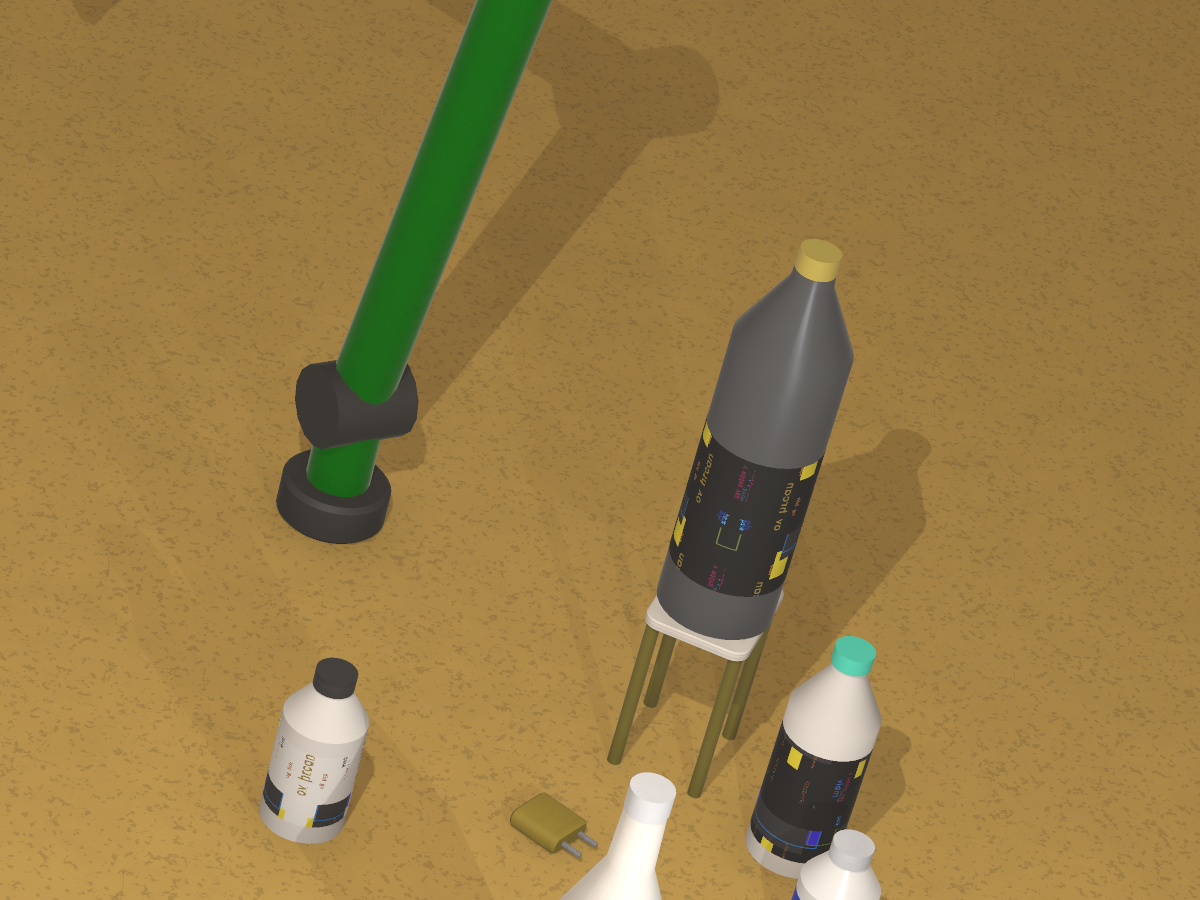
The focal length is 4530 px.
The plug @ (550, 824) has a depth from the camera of 3.26 meters.
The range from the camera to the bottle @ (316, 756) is 3.17 meters.
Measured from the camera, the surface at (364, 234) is 3.89 meters away.
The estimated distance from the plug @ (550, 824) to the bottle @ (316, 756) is 0.20 meters.
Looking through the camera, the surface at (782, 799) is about 3.27 meters away.
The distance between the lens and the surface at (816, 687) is 3.24 meters.
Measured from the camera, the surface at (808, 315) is 3.15 meters away.
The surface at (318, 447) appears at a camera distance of 3.47 meters.
